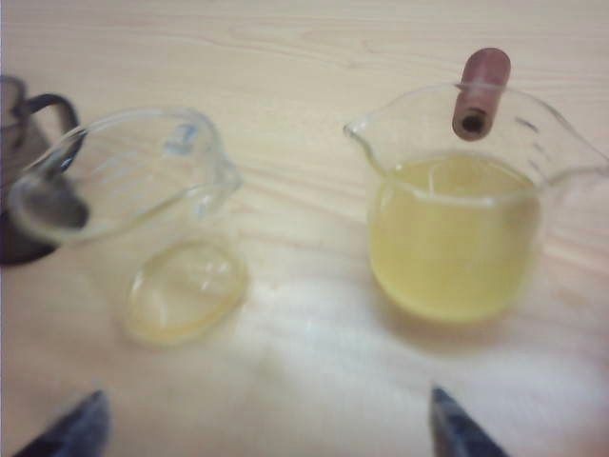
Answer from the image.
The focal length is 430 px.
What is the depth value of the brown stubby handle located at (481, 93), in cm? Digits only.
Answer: 16.2
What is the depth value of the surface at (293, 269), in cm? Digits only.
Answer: 17.0
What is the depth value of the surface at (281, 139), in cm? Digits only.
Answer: 23.5
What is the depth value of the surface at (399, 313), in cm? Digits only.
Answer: 15.1
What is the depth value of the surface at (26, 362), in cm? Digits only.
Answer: 15.5
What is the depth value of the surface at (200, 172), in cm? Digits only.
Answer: 22.3
